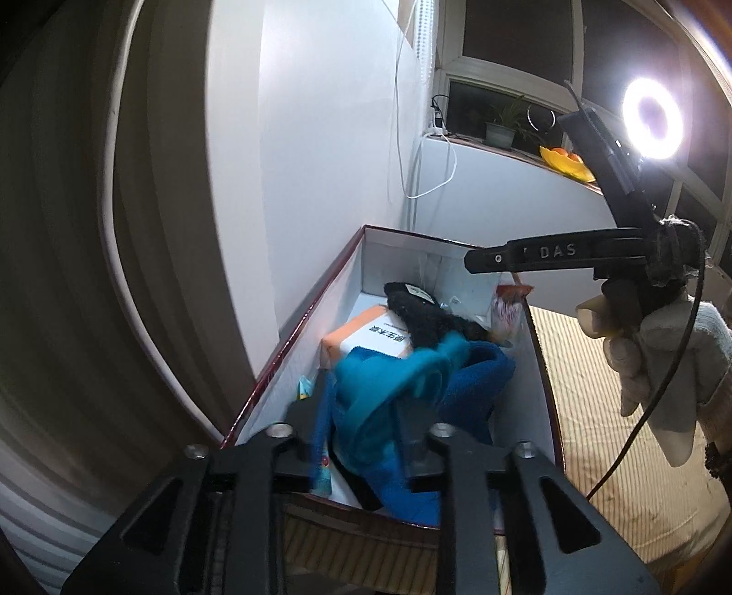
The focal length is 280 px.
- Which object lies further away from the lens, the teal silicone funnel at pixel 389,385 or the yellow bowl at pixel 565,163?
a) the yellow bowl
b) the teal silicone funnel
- a) the yellow bowl
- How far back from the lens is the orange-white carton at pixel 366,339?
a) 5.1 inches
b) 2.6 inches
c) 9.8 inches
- c) 9.8 inches
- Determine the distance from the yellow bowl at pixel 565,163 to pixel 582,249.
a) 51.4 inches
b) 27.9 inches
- b) 27.9 inches
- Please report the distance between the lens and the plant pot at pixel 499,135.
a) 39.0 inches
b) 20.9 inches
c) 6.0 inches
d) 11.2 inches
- a) 39.0 inches
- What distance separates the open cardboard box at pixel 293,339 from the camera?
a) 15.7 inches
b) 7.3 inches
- b) 7.3 inches
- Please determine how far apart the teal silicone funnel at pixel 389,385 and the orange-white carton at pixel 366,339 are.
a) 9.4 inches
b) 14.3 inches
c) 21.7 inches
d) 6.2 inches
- d) 6.2 inches
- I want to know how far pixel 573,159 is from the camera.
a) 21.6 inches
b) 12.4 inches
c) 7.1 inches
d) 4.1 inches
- a) 21.6 inches
